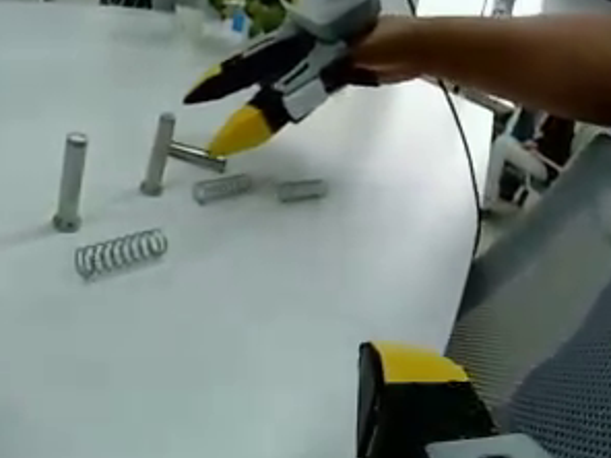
### Determine the distance from the surface at 176,252 to the surface at 529,184. Answer in centimeters. Number only.
317.9

### Tell me how far into the scene the surface at 75,308 sits, measured from the camera. Answer in centimeters. Number only.
18.1

### What's the spatial distance between the surface at 176,178 and the surface at 325,131 in centimeters? Number only.
29.7

### Is the surface at 529,184 farther from the camera than the surface at 221,174, or is it the other way around?
surface at 529,184

### What depth does the camera see the surface at 325,131 at in centimeters? Number only.
58.0

### How far off is the surface at 372,114 from whoever took this picture in centimeters? Number only.
78.9

### Camera-wise, the surface at 176,252 or the surface at 176,178, which is closer?
surface at 176,252

